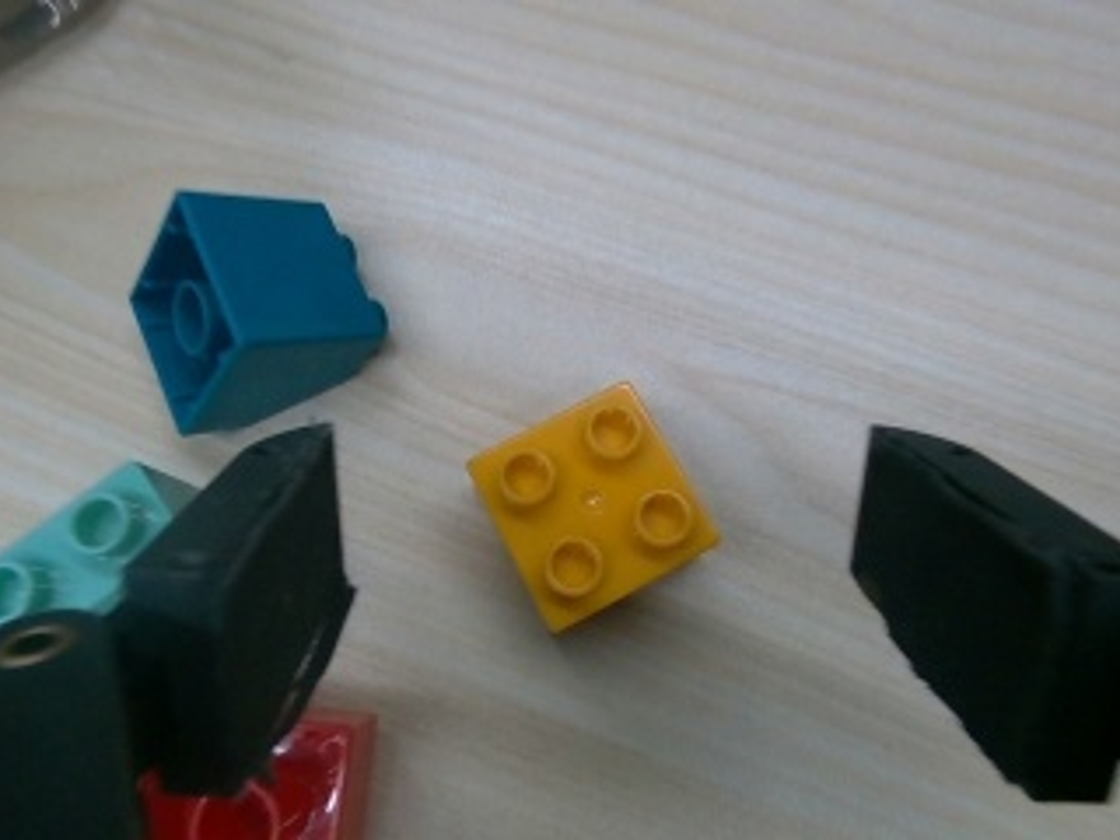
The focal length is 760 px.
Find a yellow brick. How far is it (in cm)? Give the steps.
Position in the image: (589, 498)
Endpoints: (551, 418), (637, 590)
Span in the image = sqrt((637 - 551)^2 + (590 - 418)^2) = 192 px
Physical span ≈ 3.1 cm
Depth = focal length * physical span / span in the image = 760 * 3.1 / 192 = 12.3 cm
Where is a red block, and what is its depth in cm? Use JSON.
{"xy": [306, 803], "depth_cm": 10.2}
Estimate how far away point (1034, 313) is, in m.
0.15
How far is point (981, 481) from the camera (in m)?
0.08
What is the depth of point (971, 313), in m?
0.15
